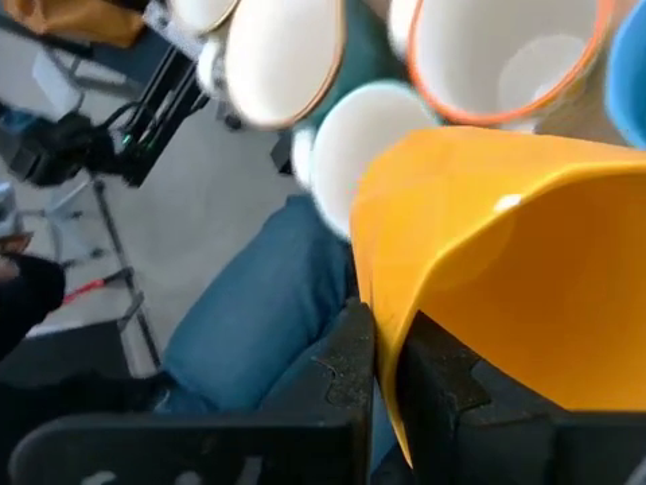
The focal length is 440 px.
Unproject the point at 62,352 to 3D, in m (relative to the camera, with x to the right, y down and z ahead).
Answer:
(-1.039, 0.439, 1.799)

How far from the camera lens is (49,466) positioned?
0.036 m

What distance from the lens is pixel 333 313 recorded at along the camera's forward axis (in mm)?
591

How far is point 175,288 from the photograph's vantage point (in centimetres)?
182.9

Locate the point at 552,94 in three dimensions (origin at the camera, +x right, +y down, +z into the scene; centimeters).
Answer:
(9.1, -5.8, 16.7)

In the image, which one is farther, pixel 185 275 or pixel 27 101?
pixel 27 101

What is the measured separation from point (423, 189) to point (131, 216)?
2137 millimetres

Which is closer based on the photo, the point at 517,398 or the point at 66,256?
the point at 517,398

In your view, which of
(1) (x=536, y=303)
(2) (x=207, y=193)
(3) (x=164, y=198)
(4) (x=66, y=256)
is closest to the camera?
(1) (x=536, y=303)

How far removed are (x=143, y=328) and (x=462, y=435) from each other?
6.926 feet

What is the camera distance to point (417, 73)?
20.9cm

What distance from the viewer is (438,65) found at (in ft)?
0.678

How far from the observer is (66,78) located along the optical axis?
110.5 cm

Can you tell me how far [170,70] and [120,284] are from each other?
174.9cm

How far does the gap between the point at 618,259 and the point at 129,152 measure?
586 mm

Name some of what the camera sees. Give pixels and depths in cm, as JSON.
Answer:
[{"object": "orange-yellow mug", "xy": [564, 263], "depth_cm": 14.1}]

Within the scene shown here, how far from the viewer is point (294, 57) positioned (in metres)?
0.249

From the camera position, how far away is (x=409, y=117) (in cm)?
21.5
